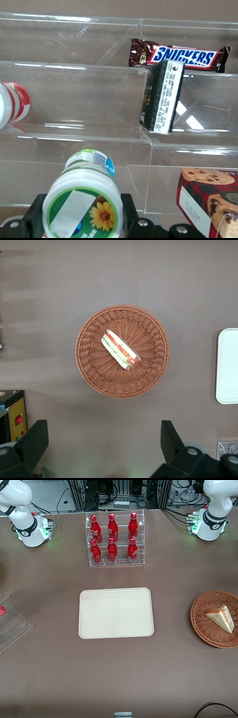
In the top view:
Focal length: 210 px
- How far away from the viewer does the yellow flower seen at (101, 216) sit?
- About 134 mm from the camera.
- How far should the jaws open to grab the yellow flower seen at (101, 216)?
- Roughly 16 mm.
